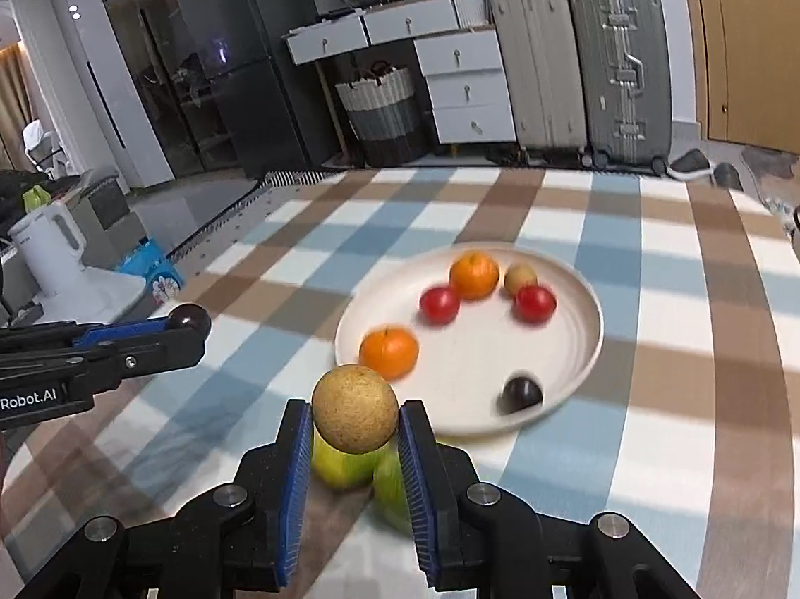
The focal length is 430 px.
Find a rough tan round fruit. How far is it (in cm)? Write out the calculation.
Location: (354, 400)
Edge pixels: (354, 365), (354, 453)
Apparent span = 453 - 365 = 88 px
Real span: about 2.6 cm
Depth = focal length * real span / apparent span = 430 * 2.6 / 88 = 12.7 cm
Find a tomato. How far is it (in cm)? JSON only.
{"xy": [440, 301], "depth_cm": 33.1}
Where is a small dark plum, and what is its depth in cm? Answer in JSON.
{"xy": [523, 391], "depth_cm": 24.2}
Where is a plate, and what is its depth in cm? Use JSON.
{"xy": [468, 359], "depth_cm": 30.7}
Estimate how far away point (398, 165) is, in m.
1.960
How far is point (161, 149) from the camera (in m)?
2.801
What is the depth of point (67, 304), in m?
0.893
